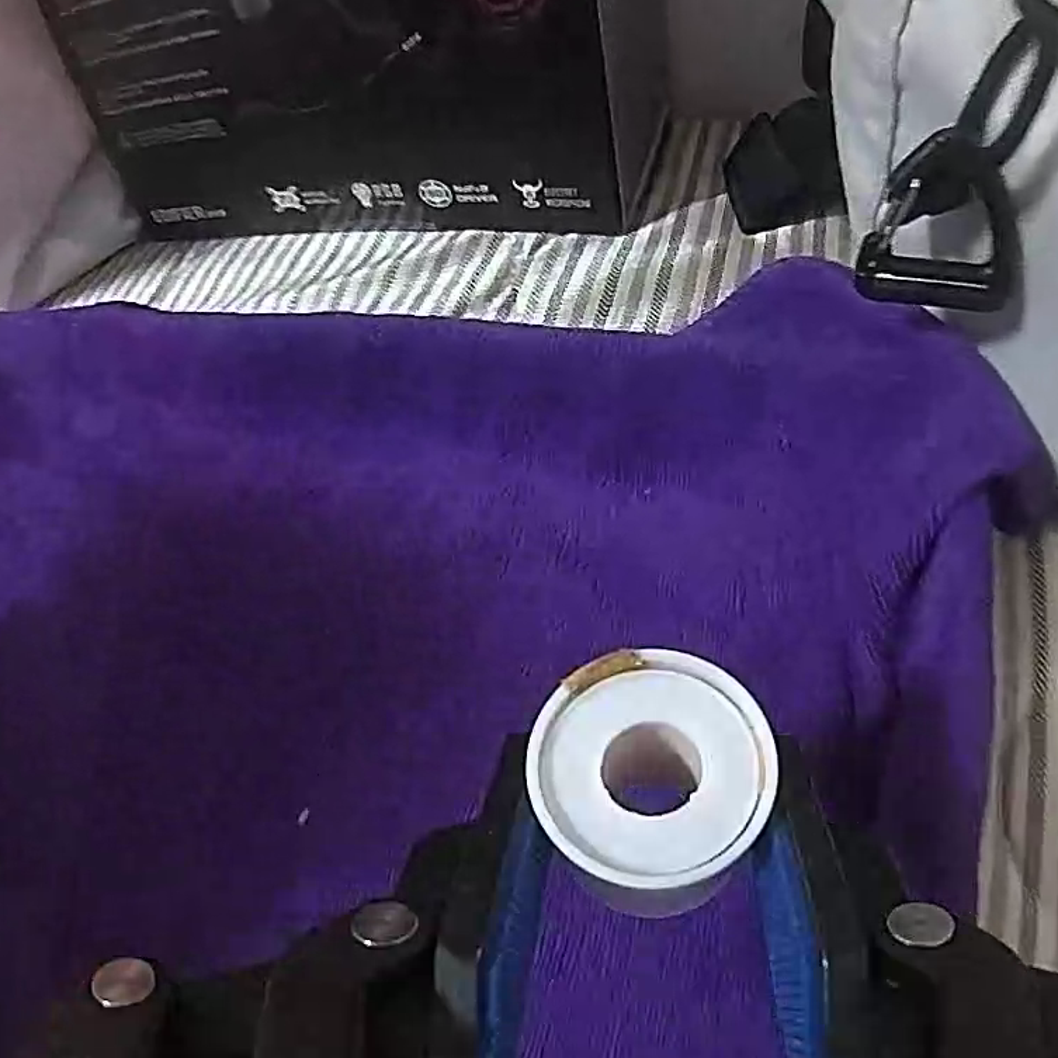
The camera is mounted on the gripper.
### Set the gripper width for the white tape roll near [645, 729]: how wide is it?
About 3.0 cm.

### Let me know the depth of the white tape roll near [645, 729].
About 10.2 cm.

